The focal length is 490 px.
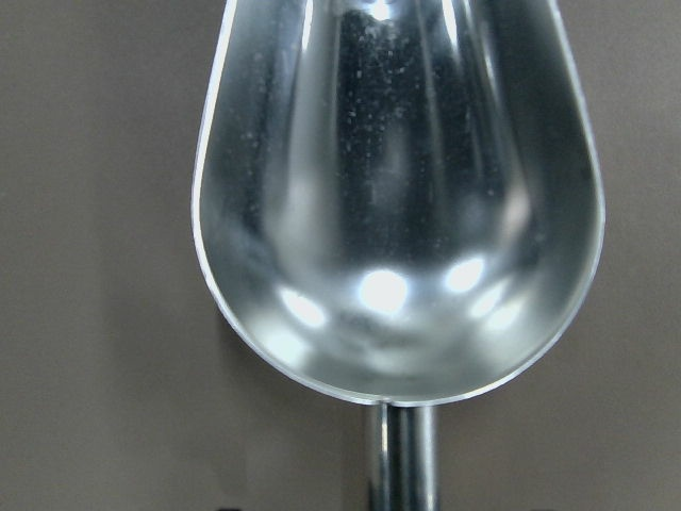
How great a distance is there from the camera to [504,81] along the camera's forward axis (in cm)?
15.1

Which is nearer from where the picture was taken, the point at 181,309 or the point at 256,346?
the point at 256,346

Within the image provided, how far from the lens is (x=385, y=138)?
152 millimetres

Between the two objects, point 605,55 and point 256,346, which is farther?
point 605,55

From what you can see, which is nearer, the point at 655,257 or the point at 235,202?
the point at 235,202

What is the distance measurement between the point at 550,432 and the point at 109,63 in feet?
0.62

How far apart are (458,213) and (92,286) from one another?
0.12 meters

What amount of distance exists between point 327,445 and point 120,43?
0.482ft

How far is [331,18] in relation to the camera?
15.1cm

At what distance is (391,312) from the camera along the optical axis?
147 millimetres

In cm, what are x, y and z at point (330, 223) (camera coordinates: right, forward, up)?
(-0.4, 15.1, 0.9)

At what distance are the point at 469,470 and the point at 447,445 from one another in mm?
12

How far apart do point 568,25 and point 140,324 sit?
169mm

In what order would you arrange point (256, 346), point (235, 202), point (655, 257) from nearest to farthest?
point (256, 346), point (235, 202), point (655, 257)

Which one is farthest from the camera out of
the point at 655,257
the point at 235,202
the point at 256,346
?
the point at 655,257

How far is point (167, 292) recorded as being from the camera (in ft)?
0.53

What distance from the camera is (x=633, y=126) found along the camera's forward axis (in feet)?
0.52

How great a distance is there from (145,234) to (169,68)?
54mm

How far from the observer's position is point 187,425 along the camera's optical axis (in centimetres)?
16.4

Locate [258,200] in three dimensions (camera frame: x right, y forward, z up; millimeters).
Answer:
(-25, 146, 16)

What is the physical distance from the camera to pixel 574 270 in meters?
0.14

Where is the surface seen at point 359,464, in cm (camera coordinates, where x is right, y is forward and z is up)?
(0.6, 16.5, -7.1)

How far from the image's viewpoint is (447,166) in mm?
152
